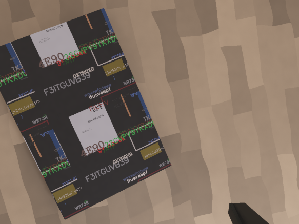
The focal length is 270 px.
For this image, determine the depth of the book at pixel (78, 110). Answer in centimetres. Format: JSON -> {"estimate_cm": 33.8}
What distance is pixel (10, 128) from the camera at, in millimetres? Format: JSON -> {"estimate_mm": 343}
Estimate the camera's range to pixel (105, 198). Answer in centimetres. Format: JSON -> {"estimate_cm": 35.2}
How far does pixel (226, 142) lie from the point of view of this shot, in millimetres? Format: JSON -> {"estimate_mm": 413}
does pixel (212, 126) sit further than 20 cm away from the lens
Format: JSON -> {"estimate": true}
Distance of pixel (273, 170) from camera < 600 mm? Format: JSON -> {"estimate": true}
